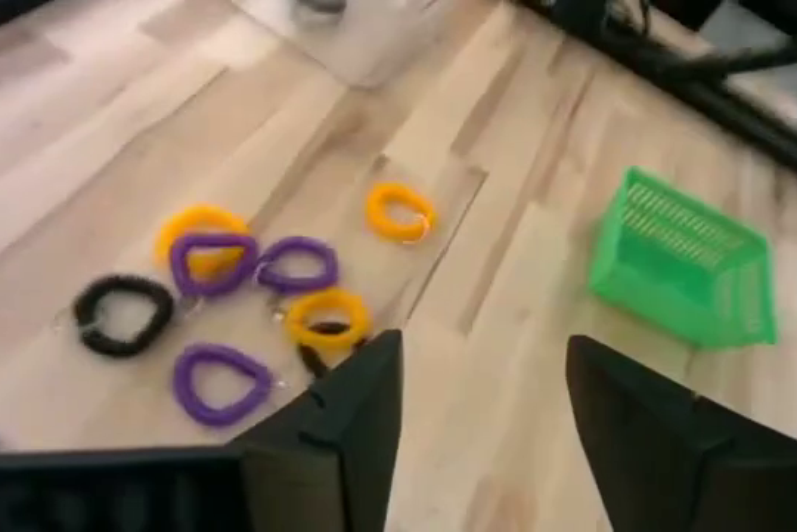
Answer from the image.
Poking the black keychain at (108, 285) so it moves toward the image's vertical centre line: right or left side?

left

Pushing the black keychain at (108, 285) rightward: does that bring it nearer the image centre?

yes

